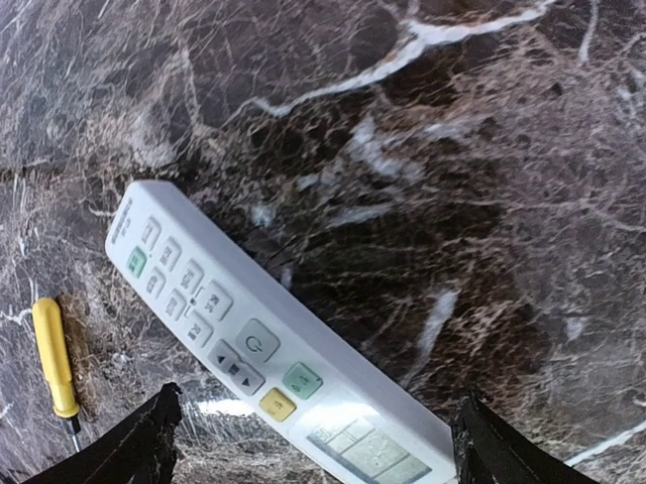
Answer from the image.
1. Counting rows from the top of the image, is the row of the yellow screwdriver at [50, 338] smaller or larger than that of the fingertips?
smaller
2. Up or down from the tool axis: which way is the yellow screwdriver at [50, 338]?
down
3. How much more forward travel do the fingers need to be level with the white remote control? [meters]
around 0.013 m
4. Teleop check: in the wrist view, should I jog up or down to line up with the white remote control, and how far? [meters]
0.021 m up
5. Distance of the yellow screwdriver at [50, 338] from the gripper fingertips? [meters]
around 0.173 m
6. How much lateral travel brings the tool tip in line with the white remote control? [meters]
0.017 m to the left
